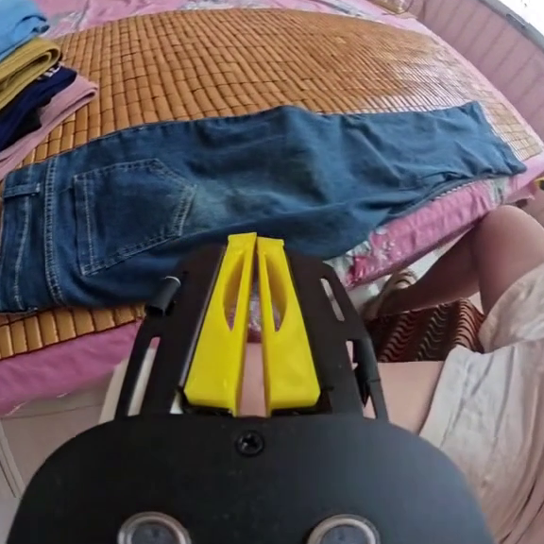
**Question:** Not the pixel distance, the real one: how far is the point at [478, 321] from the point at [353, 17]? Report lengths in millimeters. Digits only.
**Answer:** 1359

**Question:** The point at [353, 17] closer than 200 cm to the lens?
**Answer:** yes

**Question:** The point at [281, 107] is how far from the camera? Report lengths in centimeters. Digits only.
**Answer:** 41.7

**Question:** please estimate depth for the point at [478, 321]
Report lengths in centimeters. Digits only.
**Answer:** 43.9

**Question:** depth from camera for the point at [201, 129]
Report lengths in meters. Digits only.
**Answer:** 0.390

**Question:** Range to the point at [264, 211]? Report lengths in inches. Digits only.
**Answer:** 14.2

